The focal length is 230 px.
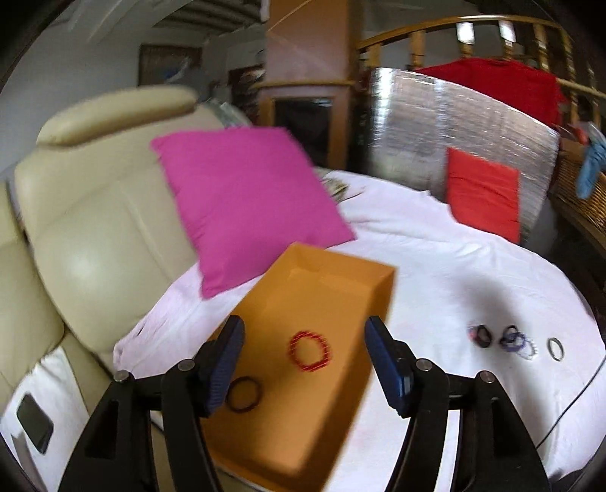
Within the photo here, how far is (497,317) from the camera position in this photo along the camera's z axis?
1.119 ft

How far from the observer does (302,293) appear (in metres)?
0.405

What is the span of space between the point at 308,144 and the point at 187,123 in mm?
523

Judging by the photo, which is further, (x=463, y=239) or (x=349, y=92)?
(x=349, y=92)

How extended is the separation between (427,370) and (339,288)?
0.347 meters

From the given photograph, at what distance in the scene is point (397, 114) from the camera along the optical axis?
849 mm

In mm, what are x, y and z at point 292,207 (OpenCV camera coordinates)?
(-19, -106, 464)

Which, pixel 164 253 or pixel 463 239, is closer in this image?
pixel 164 253

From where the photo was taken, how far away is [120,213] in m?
0.333

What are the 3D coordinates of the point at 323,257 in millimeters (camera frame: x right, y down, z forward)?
(38, -5, 423)

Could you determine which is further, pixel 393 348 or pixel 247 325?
pixel 247 325

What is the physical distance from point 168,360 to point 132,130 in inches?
21.32

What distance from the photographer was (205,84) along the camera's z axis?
300.7 centimetres

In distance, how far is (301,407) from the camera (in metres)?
0.240

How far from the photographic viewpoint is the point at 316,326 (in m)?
0.344

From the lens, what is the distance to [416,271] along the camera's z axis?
0.467 meters

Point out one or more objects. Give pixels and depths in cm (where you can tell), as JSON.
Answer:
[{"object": "orange box", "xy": [341, 288], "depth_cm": 41.6}, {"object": "red cushion", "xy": [483, 192], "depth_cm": 73.2}, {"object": "silver ring", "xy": [555, 348]}, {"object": "black phone", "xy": [35, 421]}, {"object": "pink cushion", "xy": [246, 196], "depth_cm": 41.1}, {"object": "purple bracelet", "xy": [514, 339]}]

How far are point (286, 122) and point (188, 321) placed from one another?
0.887 meters
